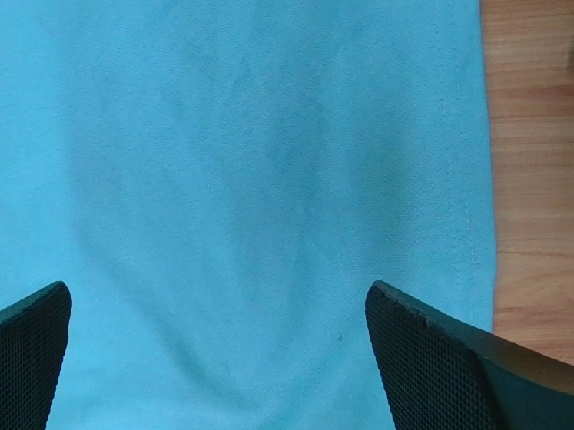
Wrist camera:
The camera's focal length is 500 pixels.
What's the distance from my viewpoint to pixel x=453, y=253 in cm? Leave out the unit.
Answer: 22.5
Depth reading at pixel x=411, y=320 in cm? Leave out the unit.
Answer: 12.0
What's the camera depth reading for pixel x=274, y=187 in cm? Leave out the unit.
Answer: 22.6
